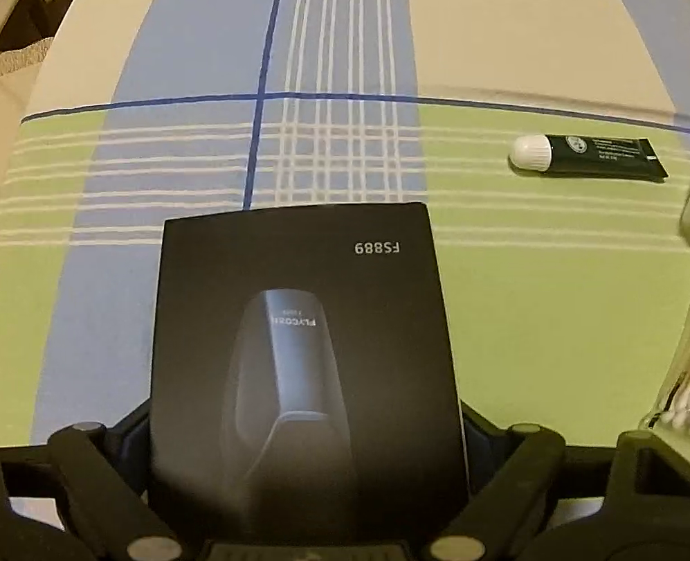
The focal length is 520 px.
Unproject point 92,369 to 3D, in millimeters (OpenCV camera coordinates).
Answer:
(-92, 33, 172)

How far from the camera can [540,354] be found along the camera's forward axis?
0.584 ft

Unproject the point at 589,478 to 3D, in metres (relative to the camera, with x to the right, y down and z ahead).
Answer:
(0.048, 0.038, 0.088)

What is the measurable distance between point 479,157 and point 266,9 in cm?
14.2

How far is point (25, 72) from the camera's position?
24.19 inches

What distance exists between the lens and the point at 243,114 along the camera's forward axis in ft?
0.726

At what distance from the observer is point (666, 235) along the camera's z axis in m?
0.199

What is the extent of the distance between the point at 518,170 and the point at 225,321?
0.479ft

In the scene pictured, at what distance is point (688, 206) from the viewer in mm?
197

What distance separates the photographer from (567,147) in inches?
7.94

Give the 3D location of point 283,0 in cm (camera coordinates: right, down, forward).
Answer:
(-3.2, -15.5, 25.4)

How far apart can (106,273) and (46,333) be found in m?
0.035

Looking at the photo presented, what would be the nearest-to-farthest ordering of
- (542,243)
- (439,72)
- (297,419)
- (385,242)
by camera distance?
(297,419), (385,242), (542,243), (439,72)

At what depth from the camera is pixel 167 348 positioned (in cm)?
12.6

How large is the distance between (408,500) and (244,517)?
0.125 feet

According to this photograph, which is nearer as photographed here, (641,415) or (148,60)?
(641,415)

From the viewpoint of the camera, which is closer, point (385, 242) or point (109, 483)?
point (109, 483)

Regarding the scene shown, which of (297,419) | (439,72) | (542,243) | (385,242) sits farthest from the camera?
(439,72)

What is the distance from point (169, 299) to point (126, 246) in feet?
0.252

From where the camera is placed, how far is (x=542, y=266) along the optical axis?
19.3 cm

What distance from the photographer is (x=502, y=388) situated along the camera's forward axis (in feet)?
0.566

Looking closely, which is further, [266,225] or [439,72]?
[439,72]

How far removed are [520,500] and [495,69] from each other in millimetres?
218
